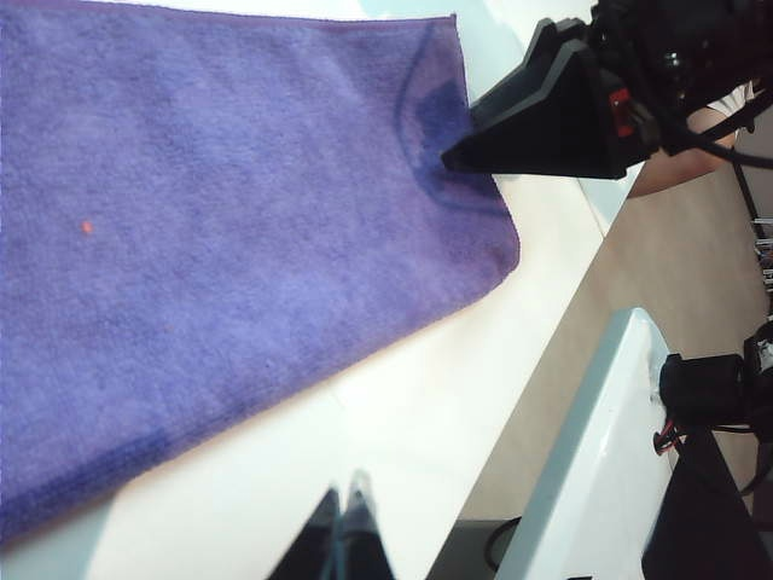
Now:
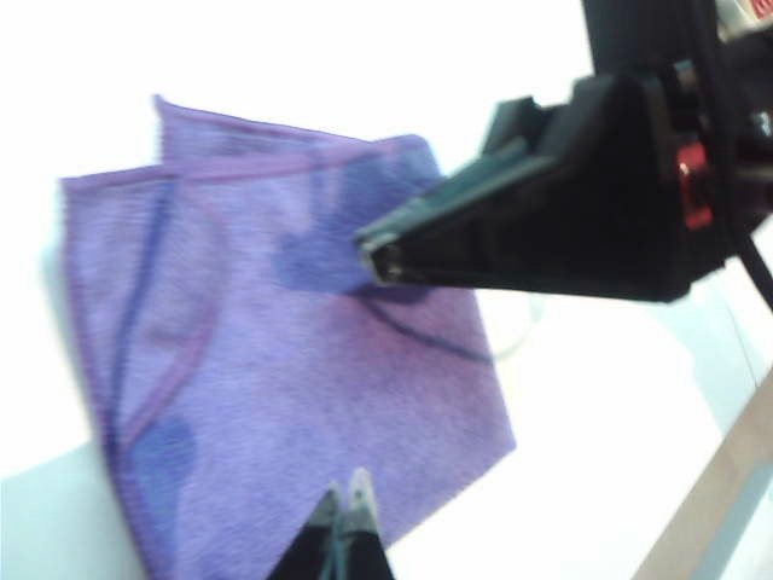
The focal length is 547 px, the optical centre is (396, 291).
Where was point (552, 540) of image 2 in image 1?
[380, 463]
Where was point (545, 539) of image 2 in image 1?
[371, 465]
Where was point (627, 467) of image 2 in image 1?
[467, 355]
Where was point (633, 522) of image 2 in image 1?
[480, 412]
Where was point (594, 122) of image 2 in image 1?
moved
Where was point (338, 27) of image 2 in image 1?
out of view
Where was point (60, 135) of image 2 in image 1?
out of view
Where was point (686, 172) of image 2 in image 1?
moved
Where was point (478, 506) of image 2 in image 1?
[270, 457]
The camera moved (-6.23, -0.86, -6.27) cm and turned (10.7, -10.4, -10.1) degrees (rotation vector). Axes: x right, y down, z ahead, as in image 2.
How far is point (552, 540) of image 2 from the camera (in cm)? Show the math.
Same point in image 1: (380, 463)
Lens distortion: small
Without the rotation = (380, 463) rotated by (-10.7, 10.4, 10.1) degrees = (440, 588)
Parallax in x = 440 - 552 = -112 px
Pixels from centre = 440 - 396 = 44 px
Depth = (focal length × move right - pixels from centre × move ahead) / parallax = (547 × (-6.23) - 44 × (-6.27)) / (-112) = (-3407.81 - (-275.88)) / (-112) = -3131.93 / (-112) = 28.0 cm
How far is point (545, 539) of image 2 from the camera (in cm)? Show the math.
Same point in image 1: (371, 465)
Lens distortion: small
Without the rotation = (371, 465) rotated by (-10.7, 10.4, 10.1) degrees = (430, 588)
Parallax in x = 430 - 545 = -115 px
Pixels from centre = 430 - 396 = 34 px
Depth = (focal length × move right - pixels from centre × move ahead) / parallax = (547 × (-6.23) - 34 × (-6.27)) / (-115) = (-3407.81 - (-213.18)) / (-115) = -3194.63 / (-115) = 27.8 cm
